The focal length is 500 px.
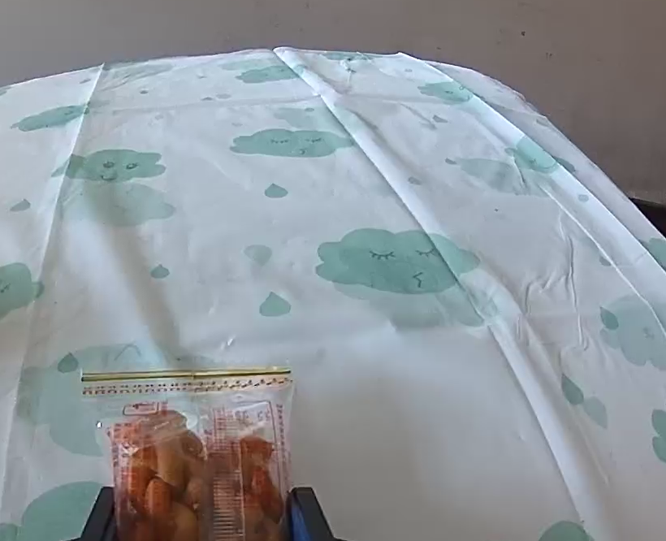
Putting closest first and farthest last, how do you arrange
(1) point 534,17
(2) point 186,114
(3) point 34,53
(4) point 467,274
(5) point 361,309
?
(5) point 361,309, (4) point 467,274, (2) point 186,114, (3) point 34,53, (1) point 534,17

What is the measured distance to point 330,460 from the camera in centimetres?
13.6

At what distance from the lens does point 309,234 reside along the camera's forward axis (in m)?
0.222

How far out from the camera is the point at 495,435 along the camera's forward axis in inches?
5.92

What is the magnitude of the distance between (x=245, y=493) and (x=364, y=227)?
0.151m

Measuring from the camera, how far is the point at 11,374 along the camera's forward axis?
0.464ft

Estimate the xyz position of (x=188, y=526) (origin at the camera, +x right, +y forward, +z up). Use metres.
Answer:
(-0.029, 0.093, -0.054)

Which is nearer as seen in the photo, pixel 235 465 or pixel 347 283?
pixel 235 465

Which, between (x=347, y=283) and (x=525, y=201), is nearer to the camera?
(x=347, y=283)

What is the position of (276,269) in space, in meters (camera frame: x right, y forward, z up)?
(-0.023, 0.200, 0.000)

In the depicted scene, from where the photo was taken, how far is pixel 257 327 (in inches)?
6.80

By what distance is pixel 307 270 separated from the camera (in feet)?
0.662

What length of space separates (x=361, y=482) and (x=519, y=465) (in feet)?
0.175

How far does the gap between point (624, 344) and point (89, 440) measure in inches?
8.53

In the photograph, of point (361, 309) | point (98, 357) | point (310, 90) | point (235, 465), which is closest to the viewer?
point (235, 465)

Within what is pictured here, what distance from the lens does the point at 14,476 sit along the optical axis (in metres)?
0.113

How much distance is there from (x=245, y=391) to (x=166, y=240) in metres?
0.104

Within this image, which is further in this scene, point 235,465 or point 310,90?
point 310,90

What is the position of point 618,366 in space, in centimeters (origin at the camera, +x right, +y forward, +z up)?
(12.4, 18.5, -3.2)

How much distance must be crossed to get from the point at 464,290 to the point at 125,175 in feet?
0.600

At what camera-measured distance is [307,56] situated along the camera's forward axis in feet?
1.552

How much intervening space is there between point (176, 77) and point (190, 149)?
0.164 metres

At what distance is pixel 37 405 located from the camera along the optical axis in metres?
0.134
